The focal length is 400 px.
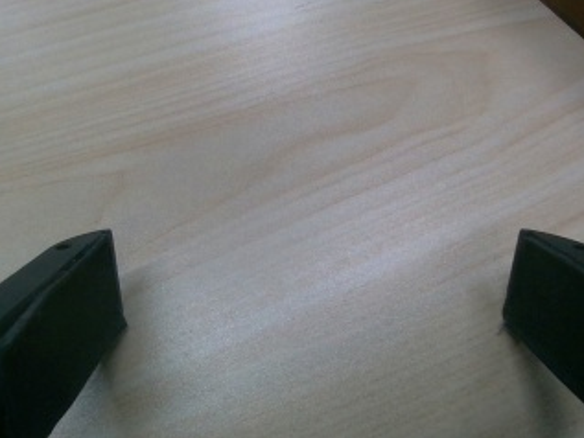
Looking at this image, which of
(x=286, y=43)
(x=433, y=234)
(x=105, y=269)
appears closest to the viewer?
(x=105, y=269)

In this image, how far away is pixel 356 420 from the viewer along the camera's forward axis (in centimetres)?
9.6

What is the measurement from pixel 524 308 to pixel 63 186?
125 mm

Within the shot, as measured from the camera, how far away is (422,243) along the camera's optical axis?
0.118 metres

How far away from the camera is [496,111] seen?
0.142 meters

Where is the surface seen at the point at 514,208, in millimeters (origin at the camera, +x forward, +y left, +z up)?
(125, -68, 3)

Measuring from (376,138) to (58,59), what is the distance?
0.118 metres

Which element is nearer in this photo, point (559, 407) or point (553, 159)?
point (559, 407)

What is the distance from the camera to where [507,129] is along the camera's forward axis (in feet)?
0.456

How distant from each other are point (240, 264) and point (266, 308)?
14 millimetres

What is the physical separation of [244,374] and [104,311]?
38 mm

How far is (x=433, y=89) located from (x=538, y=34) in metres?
0.056

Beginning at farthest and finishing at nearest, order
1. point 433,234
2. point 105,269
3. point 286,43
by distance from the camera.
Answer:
point 286,43
point 433,234
point 105,269

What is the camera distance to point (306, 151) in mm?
129

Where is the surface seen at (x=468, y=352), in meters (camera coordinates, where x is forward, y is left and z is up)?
(0.105, -0.045, -0.034)

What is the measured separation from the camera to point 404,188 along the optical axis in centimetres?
12.5

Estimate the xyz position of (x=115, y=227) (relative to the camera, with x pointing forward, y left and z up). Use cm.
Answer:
(11.4, 5.2, -0.2)

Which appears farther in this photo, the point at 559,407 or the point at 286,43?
the point at 286,43

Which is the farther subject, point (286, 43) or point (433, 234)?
point (286, 43)

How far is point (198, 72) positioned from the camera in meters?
0.142

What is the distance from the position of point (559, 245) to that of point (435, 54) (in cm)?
10.4

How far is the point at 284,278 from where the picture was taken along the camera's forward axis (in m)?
0.110

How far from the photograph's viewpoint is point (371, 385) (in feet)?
0.326
